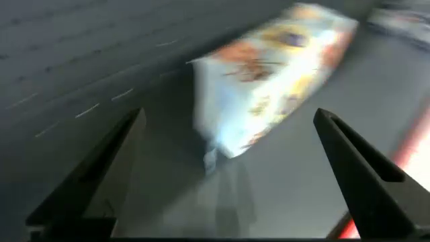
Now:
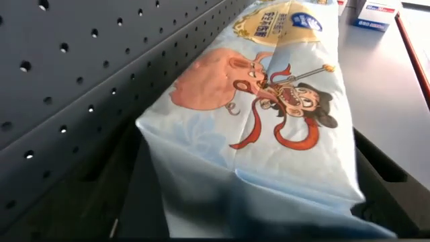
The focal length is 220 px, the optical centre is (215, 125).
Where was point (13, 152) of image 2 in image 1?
[144, 66]
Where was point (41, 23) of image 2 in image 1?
[170, 12]
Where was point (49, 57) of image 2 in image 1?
[168, 27]
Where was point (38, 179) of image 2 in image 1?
[147, 83]
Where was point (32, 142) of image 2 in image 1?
[151, 65]
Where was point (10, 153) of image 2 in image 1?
[142, 66]
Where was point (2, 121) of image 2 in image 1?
[144, 51]
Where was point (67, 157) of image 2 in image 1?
[161, 78]
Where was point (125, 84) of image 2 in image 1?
[198, 48]
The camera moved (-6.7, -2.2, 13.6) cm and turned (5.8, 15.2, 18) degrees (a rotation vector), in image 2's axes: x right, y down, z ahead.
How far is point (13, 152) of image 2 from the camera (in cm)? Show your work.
In image 1: (144, 66)
Lens distortion: small
Corrected for the turn = (144, 66) rotated by (-5.8, -15.2, -18) degrees = (61, 120)
Shift in x = 61 - 13 = 48 px
Pixels from centre = 61 - 215 = -154 px
Depth = (focal length × move right - pixels from centre × move ahead) / shift = (220 × (-6.7) - (-154) × 13.6) / 48 = (-1474 - (-2094.4)) / 48 = 620.4 / 48 = 12.9 cm
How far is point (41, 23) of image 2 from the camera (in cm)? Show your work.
In image 1: (170, 12)
Lens distortion: small
Corrected for the turn = (170, 12) rotated by (-5.8, -15.2, -18) degrees = (75, 57)
Shift in x = 75 - 41 = 34 px
Pixels from centre = 75 - 215 = -140 px
Depth = (focal length × move right - pixels from centre × move ahead) / shift = (220 × (-6.7) - (-140) × 13.6) / 34 = (-1474 - (-1904)) / 34 = 430 / 34 = 12.6 cm
